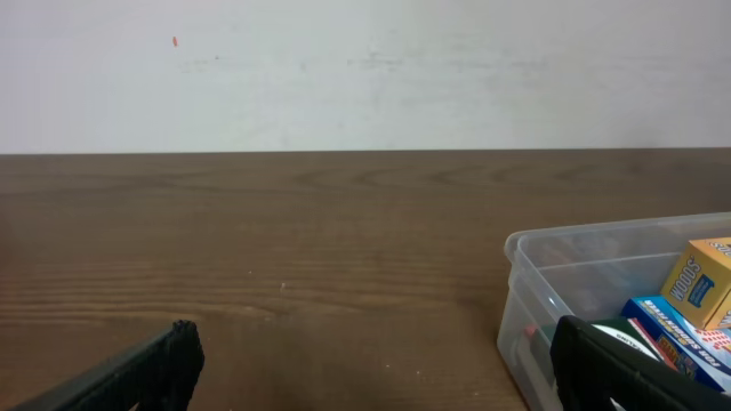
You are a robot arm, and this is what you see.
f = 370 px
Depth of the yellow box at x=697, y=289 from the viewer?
Depth: 276 millimeters.
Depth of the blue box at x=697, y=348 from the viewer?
Depth: 261 millimeters.
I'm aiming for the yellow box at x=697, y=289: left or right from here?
The yellow box at x=697, y=289? right.
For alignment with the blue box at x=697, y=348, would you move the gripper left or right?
Right.
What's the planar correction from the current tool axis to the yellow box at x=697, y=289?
It's 248 millimeters right and 106 millimeters down.
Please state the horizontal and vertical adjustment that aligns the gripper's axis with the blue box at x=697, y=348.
Shift 234 millimeters right and 134 millimeters down.
